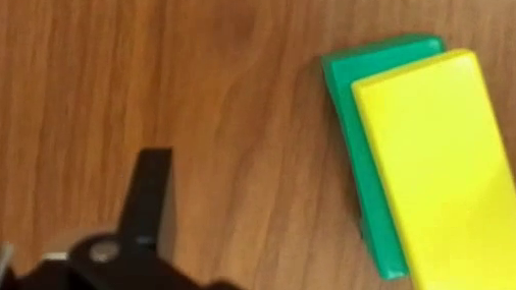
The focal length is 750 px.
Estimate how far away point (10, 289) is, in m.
0.108
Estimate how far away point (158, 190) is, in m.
0.136
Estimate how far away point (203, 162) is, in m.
0.222
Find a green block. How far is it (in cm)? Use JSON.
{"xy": [364, 61], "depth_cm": 19.1}
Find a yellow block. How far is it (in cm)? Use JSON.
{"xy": [423, 102], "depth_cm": 17.1}
